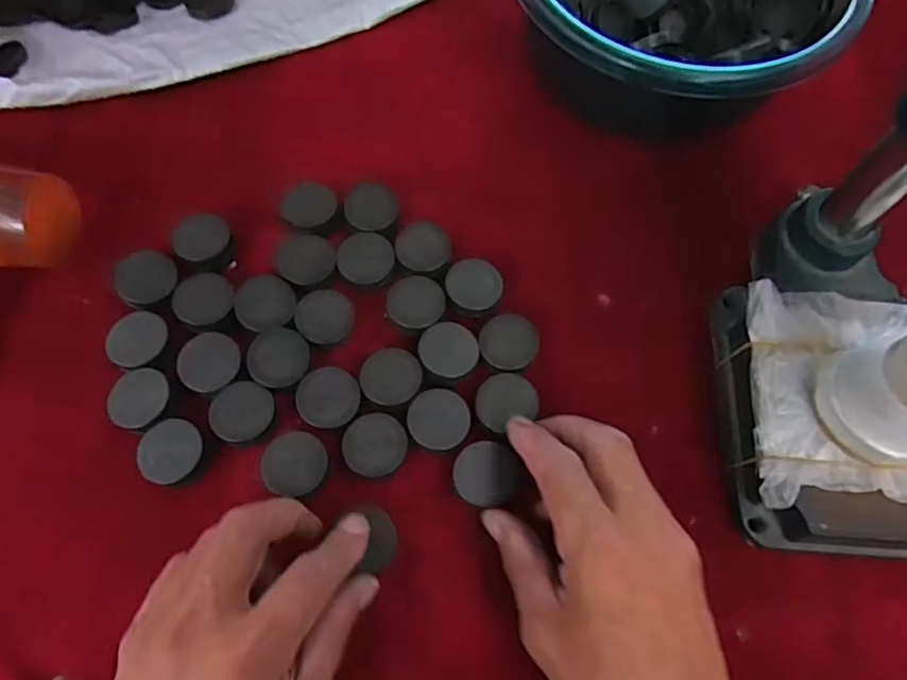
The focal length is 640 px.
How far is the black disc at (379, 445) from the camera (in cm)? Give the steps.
Edge pixels: (341, 445), (408, 445)
Actual size ≈ 3.4 cm
Size in pixels = 408 − 341 = 67 px
Depth = focal length × actual size / size in pixels = 640 × 3.4 / 67 = 32.5 cm
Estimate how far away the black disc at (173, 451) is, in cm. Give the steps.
Edge pixels: (169, 418), (169, 485)
Actual size ≈ 3.3 cm
Size in pixels = 485 − 418 = 67 px
Depth = focal length × actual size / size in pixels = 640 × 3.3 / 67 = 31.5 cm
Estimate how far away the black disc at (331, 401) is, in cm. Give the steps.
Edge pixels: (294, 397), (360, 397)
Actual size ≈ 3.4 cm
Size in pixels = 360 − 294 = 66 px
Depth = focal length × actual size / size in pixels = 640 × 3.4 / 66 = 33.0 cm
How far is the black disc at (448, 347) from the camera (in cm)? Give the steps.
Edge pixels: (417, 351), (479, 351)
Actual size ≈ 3.3 cm
Size in pixels = 479 − 417 = 62 px
Depth = focal length × actual size / size in pixels = 640 × 3.3 / 62 = 34.1 cm
